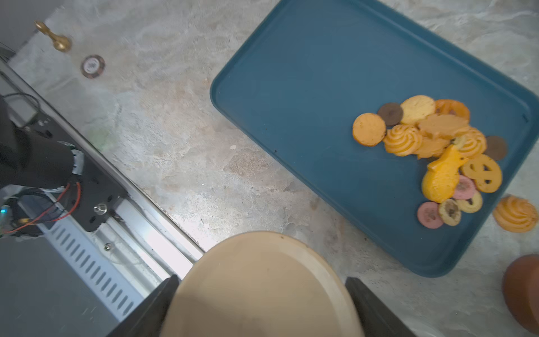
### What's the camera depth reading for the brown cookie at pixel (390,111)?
Roughly 25.1 centimetres

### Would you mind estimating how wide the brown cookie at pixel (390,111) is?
Roughly 2.7 centimetres

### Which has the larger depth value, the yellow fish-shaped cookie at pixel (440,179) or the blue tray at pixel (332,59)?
The blue tray

